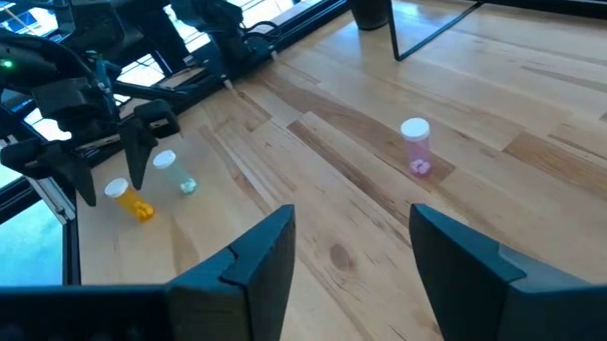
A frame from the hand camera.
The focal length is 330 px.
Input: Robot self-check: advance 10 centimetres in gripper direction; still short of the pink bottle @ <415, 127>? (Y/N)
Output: Y
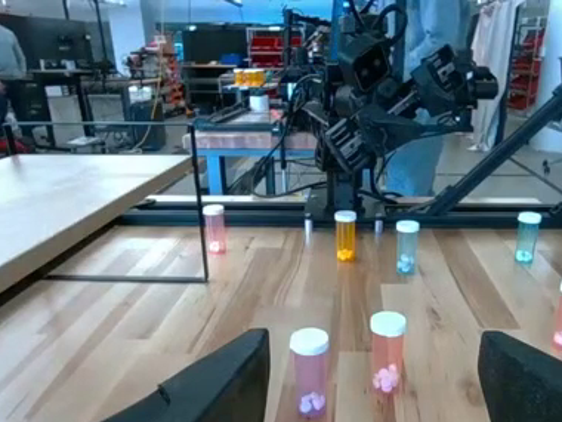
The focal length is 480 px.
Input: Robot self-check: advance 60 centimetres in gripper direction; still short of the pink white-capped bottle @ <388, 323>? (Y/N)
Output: N
